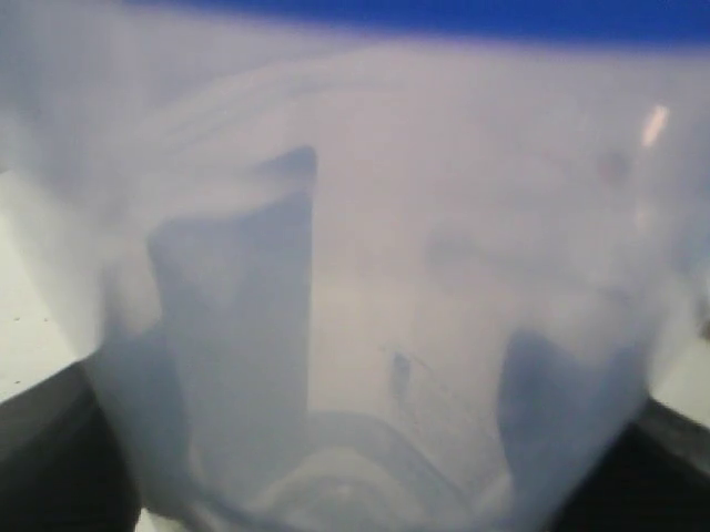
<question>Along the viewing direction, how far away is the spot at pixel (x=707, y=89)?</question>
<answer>264 mm.</answer>
